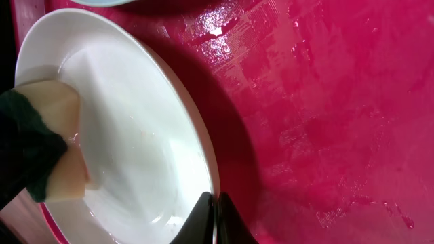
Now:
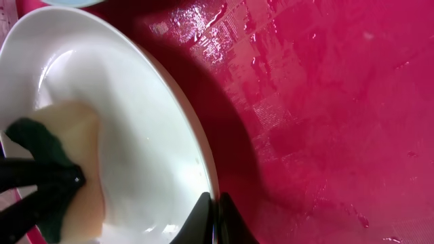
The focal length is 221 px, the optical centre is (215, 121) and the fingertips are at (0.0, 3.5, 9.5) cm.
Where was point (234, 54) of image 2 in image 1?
[273, 40]
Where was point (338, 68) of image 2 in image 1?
[393, 55]
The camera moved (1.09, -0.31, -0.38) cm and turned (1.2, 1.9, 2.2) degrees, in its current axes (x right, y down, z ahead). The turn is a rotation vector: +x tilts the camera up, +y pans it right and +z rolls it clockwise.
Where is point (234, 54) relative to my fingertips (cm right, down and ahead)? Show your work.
Match in image 1: (273, 40)
Lens distortion: small
With the camera's turn undone = (273, 40) rotated by (-1.2, -1.9, -2.2) degrees = (262, 44)
Parallax in x = 262 - 234 = 28 px
Pixels from centre = 262 - 215 = 47 px
Depth = (focal length * move right - pixels from centre * move ahead) / parallax = (221 * 1.09 - 47 * (-0.38)) / 28 = (240.89 - (-17.86)) / 28 = 258.75 / 28 = 9.2 cm
Right of the camera = (x - centre x) * depth / focal length = (234 - 215) * 9.2 / 221 = 0.8 cm
Down from the camera = (y - centre y) * depth / focal length = (54 - 121) * 9.2 / 221 = -2.8 cm
Offset = (right, down, depth) - fingertips = (0.8, -2.8, 9.2) - (0.0, 3.5, 9.5) = (0.8, -6.3, -0.3) cm
Between the fingers? no
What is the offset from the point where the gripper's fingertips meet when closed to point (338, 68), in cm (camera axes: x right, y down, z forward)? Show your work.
Match in image 1: (393, 55)
Lens distortion: small
With the camera's turn undone = (393, 55) rotated by (-1.2, -1.9, -2.2) degrees = (378, 55)
Parallax in x = 378 - 338 = 40 px
Pixels from centre = 378 - 215 = 163 px
Depth = (focal length * move right - pixels from centre * move ahead) / parallax = (221 * 1.09 - 163 * (-0.38)) / 40 = (240.89 - (-61.94)) / 40 = 302.83 / 40 = 7.6 cm
Right of the camera = (x - centre x) * depth / focal length = (338 - 215) * 7.6 / 221 = 4.2 cm
Down from the camera = (y - centre y) * depth / focal length = (68 - 121) * 7.6 / 221 = -1.8 cm
Offset = (right, down, depth) - fingertips = (4.2, -1.8, 7.6) - (0.0, 3.5, 9.5) = (4.2, -5.3, -1.9) cm
Between the fingers? no
